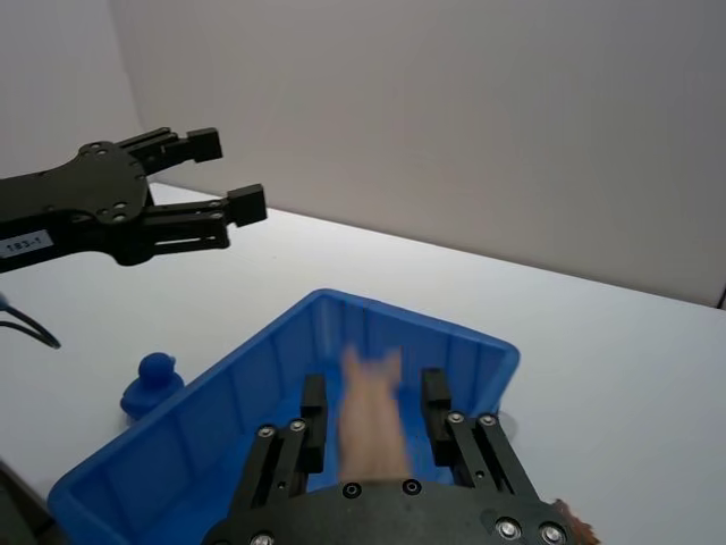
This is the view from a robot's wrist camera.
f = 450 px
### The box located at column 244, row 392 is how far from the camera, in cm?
32.5

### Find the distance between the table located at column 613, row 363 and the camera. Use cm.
39.7

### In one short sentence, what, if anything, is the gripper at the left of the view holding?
It isn't holding anything; its jaws are open and empty.

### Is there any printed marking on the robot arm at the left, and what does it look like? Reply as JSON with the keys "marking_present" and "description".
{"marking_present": true, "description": "a pale label with dark printed characters"}

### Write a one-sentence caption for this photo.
Two black robot grippers hover around a blue bin on a white table, with a small blue toy-like object beside it.

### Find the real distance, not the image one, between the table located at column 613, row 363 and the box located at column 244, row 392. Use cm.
31.9

